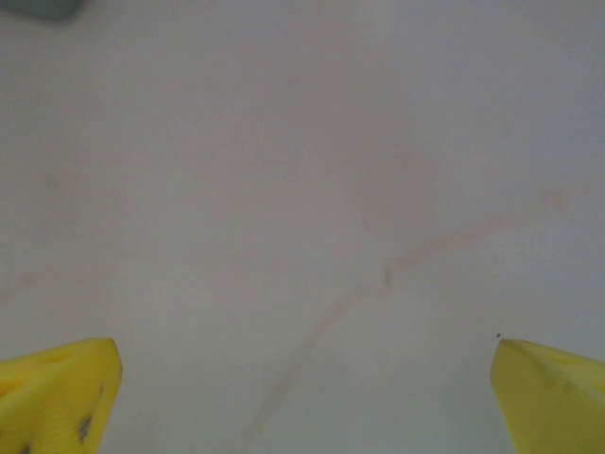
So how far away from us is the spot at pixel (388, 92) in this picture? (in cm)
~17.8 cm
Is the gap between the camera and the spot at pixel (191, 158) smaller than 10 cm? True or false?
false
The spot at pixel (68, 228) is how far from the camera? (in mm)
~152 mm
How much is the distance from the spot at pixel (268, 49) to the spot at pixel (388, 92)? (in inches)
~2.5 in
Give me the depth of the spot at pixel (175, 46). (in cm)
~19.0 cm
